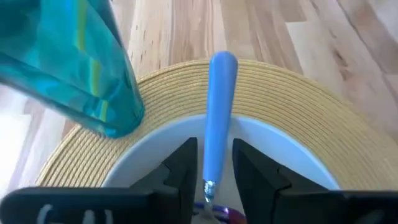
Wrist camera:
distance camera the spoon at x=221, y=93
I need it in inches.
It's about 5.0in away.

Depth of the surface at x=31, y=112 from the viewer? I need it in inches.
Roughly 9.2in from the viewpoint.

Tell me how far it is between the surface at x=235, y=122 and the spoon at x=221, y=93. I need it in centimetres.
Roughly 2.4cm in a straight line.

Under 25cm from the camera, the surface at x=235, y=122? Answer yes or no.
yes

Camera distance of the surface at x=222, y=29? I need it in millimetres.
It's about 291mm away.

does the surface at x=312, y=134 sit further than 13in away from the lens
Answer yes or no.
no

